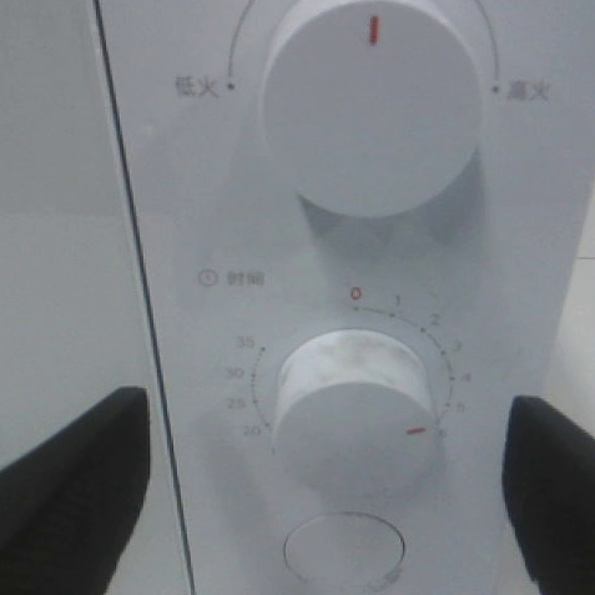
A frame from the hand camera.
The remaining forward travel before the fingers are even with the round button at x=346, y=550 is 4.0 cm.
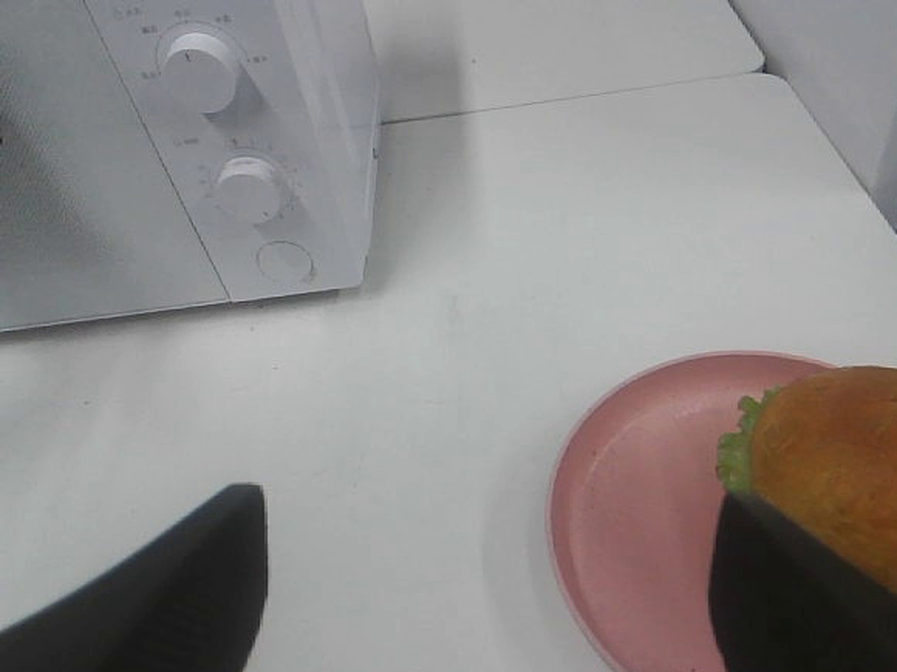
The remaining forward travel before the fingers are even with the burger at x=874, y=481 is 13.2 cm.
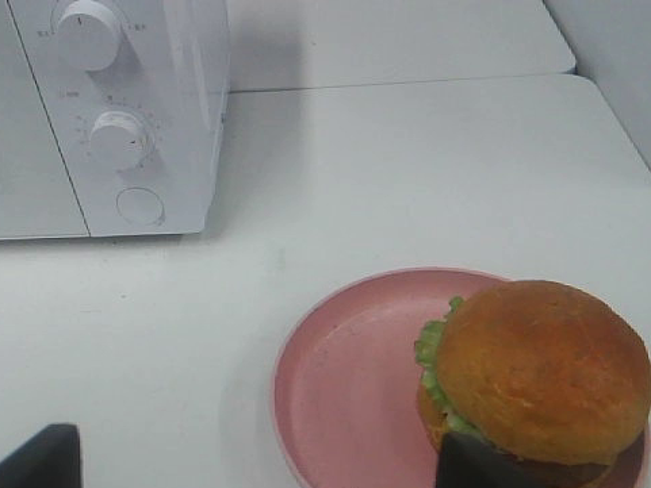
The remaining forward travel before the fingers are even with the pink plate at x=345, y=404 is 26.7 cm.
